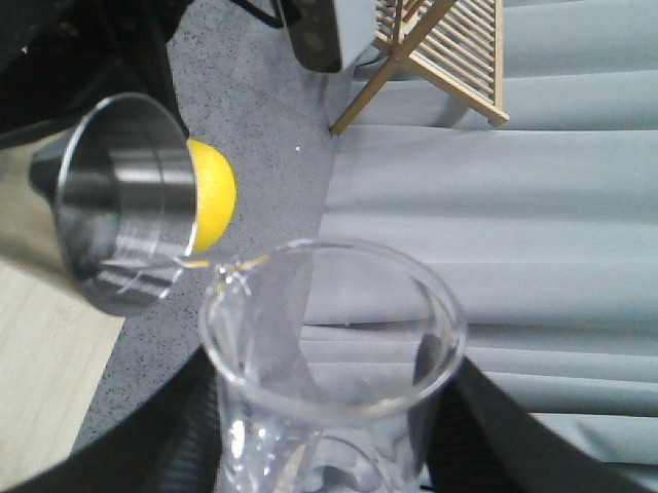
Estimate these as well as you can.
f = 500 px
Distance from camera: which is greater, the spot at (617, 145) or the spot at (570, 34)?
A) the spot at (570, 34) B) the spot at (617, 145)
A
Tell me the distance between the spot at (617, 145) and the spot at (570, 34).
A) 14.2 centimetres B) 26.1 centimetres
B
the camera and the spot at (539, 383) less than 90 centimetres apart?
A) Yes B) No
A
In terms of distance to the camera, which is greater: the spot at (52, 310) or the spot at (447, 52)?
A) the spot at (52, 310) B) the spot at (447, 52)
B
What distance separates the spot at (331, 346) from the camera?
A) 12.6 centimetres B) 8.6 centimetres C) 5.9 centimetres
A
what is distance of the spot at (458, 447) to the camera
A) 8.9 centimetres B) 14.7 centimetres C) 24.4 centimetres D) 5.4 centimetres
A
I want to know how far the spot at (52, 310) is from the spot at (331, 346).
A) 10.6 centimetres B) 102.1 centimetres C) 22.5 centimetres D) 47.9 centimetres
C
